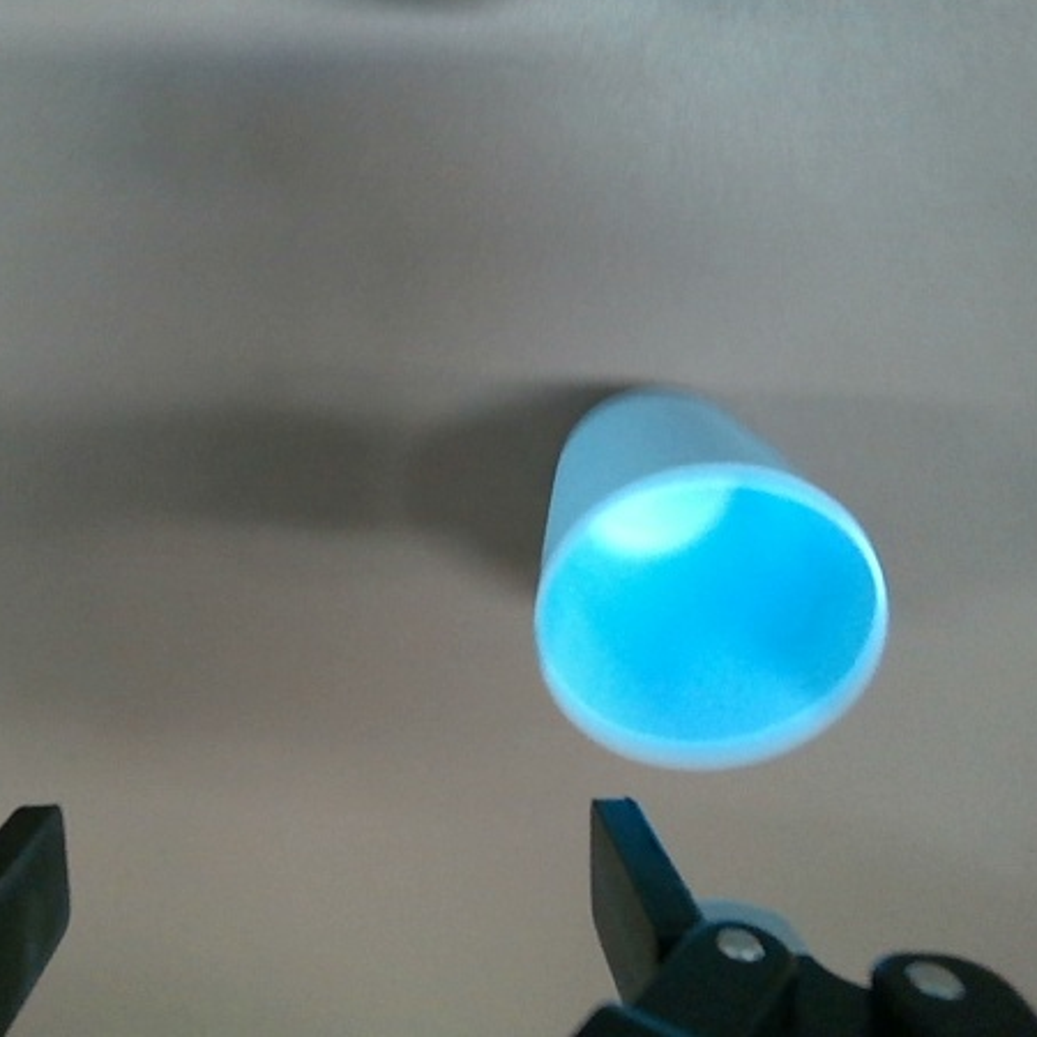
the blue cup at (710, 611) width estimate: 86 millimeters.
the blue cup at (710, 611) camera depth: 260 millimeters.
